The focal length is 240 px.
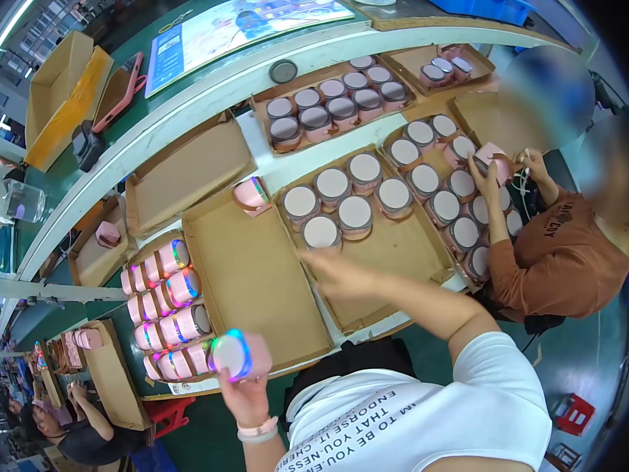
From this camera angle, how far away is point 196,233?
698mm

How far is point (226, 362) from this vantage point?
0.36 m

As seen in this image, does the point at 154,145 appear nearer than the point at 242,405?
Yes

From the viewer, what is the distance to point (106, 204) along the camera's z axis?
2.382 feet

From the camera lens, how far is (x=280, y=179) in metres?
0.71

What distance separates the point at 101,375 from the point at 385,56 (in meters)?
1.70

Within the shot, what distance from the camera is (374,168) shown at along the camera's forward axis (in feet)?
2.00

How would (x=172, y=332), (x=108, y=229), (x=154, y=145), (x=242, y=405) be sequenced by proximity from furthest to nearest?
(x=108, y=229) > (x=172, y=332) > (x=242, y=405) > (x=154, y=145)

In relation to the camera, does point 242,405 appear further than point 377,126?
No

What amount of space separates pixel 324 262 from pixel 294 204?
0.24 m

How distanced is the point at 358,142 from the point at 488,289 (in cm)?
61.9

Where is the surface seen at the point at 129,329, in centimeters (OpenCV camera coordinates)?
(-71.9, 36.8, 69.2)

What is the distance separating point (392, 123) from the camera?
27.88 inches

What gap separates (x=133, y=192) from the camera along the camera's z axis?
2.520 ft

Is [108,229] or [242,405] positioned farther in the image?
[108,229]

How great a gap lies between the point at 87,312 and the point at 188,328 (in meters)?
0.71

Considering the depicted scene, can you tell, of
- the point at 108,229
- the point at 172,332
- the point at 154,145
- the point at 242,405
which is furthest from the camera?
the point at 108,229

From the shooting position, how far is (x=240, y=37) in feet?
0.69

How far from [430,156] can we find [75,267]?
1.56 meters

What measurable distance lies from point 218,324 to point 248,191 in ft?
1.25

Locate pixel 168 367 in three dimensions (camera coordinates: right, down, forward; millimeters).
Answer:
(-413, 382, 530)

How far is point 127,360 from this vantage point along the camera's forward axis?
2.116ft

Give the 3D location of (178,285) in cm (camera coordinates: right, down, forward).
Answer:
(-37.7, 13.8, 58.9)
